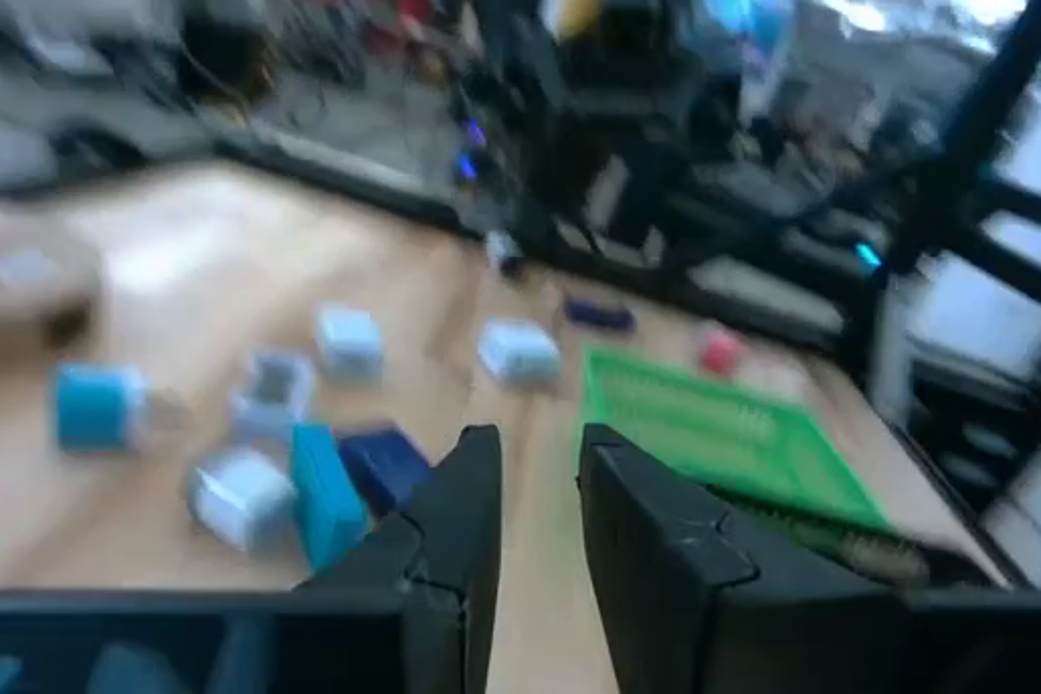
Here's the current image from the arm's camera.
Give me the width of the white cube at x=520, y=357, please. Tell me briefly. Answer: The width of the white cube at x=520, y=357 is 5.8 cm.
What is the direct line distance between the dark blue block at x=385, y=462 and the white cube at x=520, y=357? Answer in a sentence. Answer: A straight line from the dark blue block at x=385, y=462 to the white cube at x=520, y=357 would be 16.1 cm long.
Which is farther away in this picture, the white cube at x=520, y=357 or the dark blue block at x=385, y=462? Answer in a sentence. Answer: When the white cube at x=520, y=357 and the dark blue block at x=385, y=462 are compared by camera distance, the farther is the white cube.
